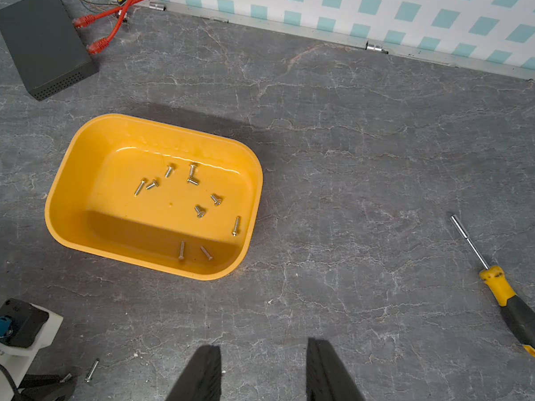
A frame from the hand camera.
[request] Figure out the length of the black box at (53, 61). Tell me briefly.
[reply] Looks like 161 mm.
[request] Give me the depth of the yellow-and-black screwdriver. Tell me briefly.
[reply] Estimated at 362 mm.
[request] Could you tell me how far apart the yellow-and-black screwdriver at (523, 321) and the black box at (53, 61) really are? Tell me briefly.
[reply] Around 721 mm.
